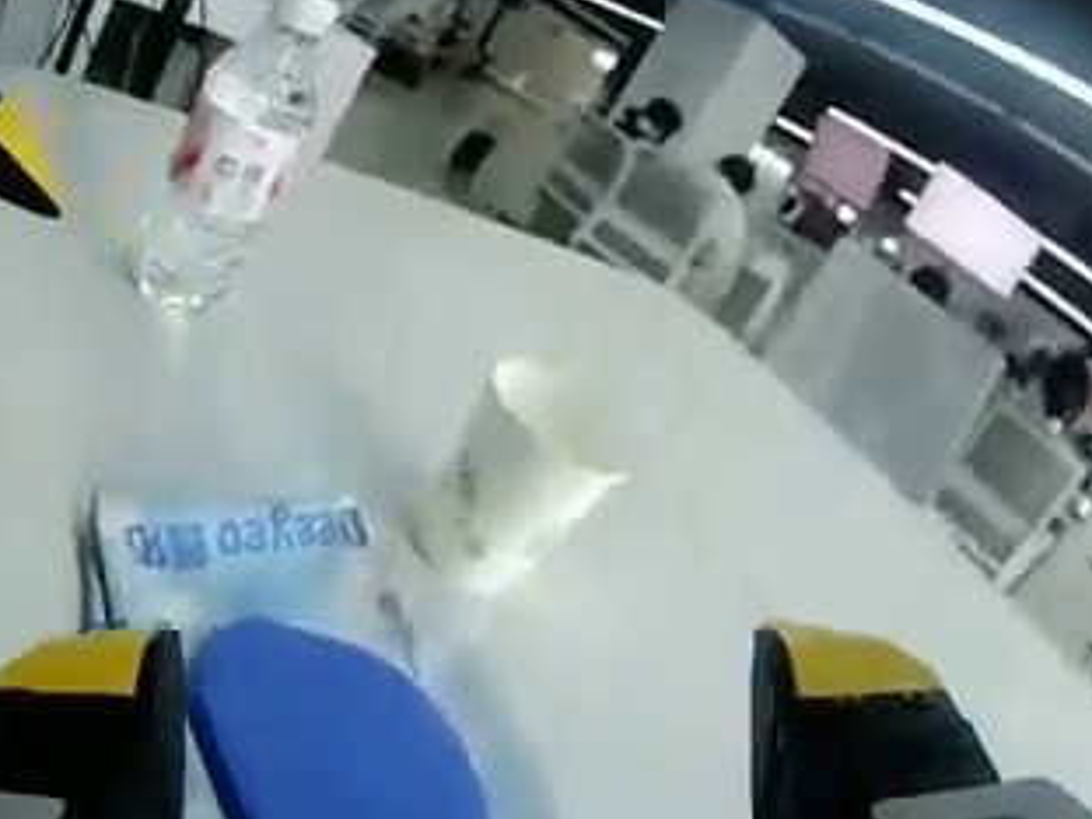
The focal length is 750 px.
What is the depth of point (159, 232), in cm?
35.2
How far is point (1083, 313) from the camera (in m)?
3.99
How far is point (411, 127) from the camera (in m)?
4.92
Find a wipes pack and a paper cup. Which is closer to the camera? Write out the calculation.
Wipes pack: at (320, 768), depth ≈ 17.3 cm
Paper cup: at (519, 467), depth ≈ 27.4 cm
Comparison: 17.3 < 27.4
Answer: wipes pack
